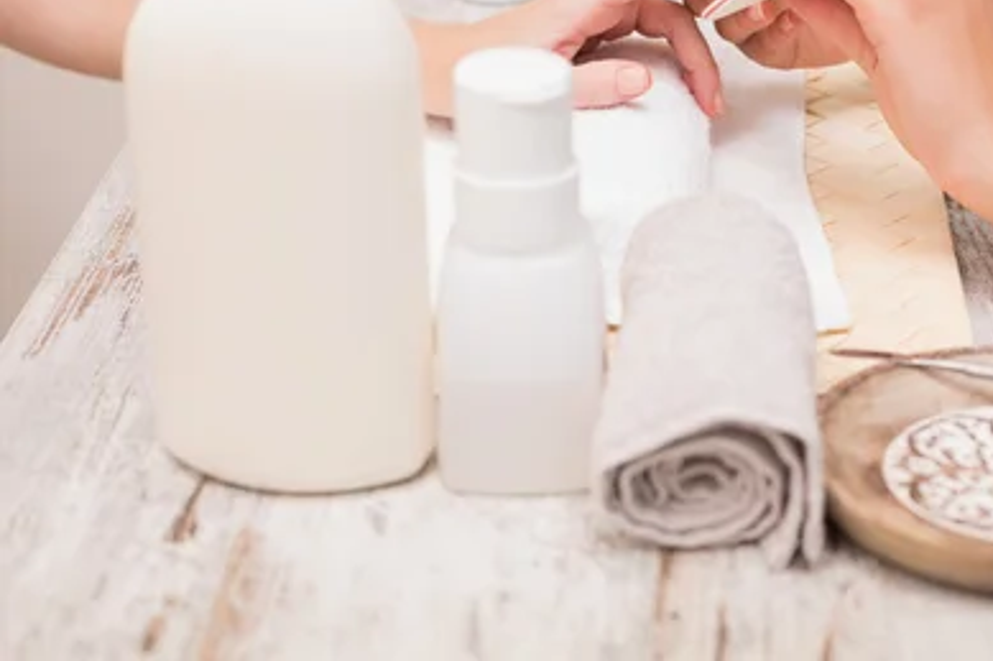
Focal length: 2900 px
[request] 0.04 meters of clearance, enough for the folded beige cloth @ <713, 386>? Answer in JSON.
[reply] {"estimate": false}
[request] camera to the white pump bottle @ <282, 195> distance pls
I need it in meters. Answer in JSON.
[reply] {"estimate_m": 0.989}
